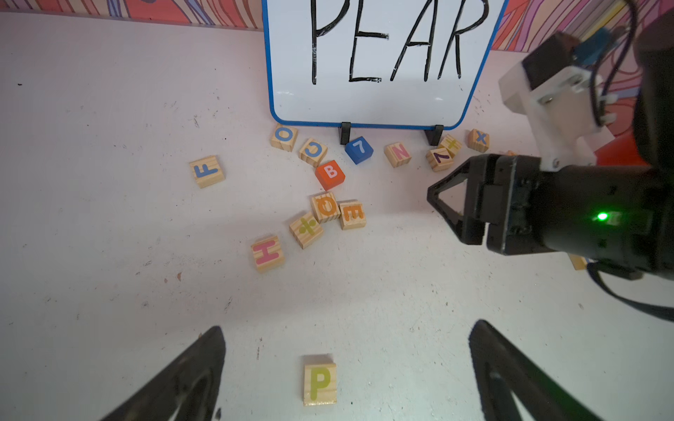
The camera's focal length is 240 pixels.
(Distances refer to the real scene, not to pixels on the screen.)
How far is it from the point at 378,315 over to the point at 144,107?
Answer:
39.4 cm
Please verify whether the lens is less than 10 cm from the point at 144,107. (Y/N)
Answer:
N
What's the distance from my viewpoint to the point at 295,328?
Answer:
24.1 cm
